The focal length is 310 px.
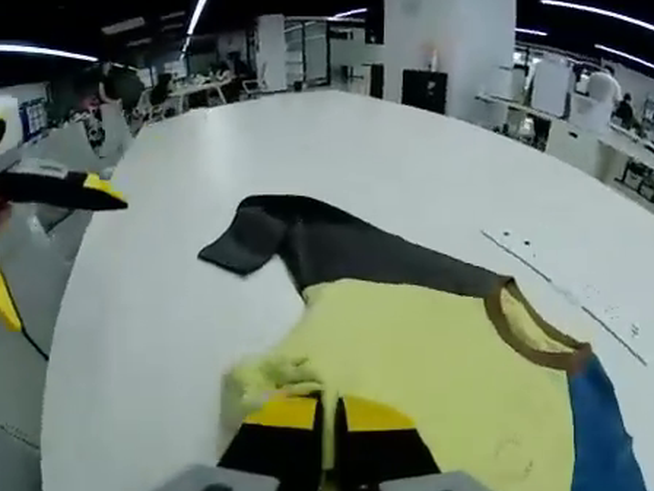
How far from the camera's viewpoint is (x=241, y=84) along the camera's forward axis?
14.613 feet

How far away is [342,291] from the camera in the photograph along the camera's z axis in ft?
0.970

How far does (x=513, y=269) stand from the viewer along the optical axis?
0.323 m

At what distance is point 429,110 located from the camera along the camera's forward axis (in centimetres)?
228.9

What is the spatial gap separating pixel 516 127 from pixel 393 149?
253.6 cm

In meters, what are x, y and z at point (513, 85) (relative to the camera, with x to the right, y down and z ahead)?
(1.418, -1.224, 1.804)

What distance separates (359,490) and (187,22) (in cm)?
684.0

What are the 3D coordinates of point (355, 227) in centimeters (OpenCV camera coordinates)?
(3.6, -2.3, 39.2)

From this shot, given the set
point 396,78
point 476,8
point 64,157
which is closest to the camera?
point 64,157

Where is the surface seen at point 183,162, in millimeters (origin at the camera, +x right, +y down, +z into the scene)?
(-349, -203, 675)

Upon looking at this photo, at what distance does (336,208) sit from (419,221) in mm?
117

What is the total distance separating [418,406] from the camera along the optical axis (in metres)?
0.195

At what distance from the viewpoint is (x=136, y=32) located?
4144 millimetres

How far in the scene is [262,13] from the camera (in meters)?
4.505

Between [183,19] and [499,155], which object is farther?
[183,19]

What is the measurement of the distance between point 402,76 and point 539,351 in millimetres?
2712

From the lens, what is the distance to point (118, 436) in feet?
0.544

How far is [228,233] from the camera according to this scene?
0.395 meters

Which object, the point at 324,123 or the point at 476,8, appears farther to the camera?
the point at 476,8

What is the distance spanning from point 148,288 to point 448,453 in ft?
1.110

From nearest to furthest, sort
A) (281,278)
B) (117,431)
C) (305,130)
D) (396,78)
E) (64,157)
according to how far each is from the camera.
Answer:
(117,431) → (281,278) → (305,130) → (64,157) → (396,78)

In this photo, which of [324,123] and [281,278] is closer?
[281,278]

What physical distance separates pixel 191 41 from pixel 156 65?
849mm
